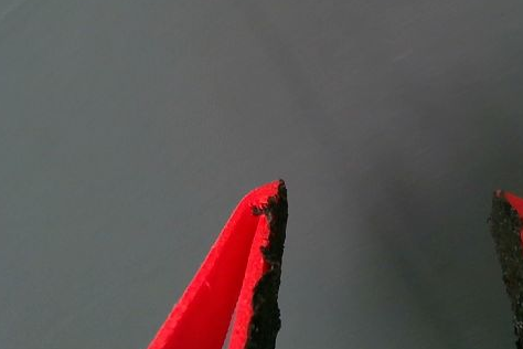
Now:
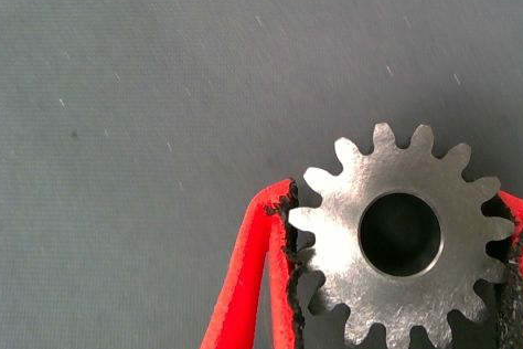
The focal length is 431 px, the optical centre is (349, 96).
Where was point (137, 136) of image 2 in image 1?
out of view
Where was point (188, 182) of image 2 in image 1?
out of view
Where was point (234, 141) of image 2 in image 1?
out of view
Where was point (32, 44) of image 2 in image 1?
out of view
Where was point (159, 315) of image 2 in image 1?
out of view
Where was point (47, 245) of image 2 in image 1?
out of view
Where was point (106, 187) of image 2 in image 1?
out of view
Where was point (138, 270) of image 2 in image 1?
out of view
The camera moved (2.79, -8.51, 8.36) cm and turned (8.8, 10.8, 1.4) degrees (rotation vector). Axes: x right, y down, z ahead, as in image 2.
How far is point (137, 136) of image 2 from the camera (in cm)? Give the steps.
Match in image 1: out of view, so can't triangulate
Estimated depth: about 10.5 cm
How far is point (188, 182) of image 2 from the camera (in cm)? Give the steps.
Match in image 1: out of view, so can't triangulate
Estimated depth: about 10.3 cm
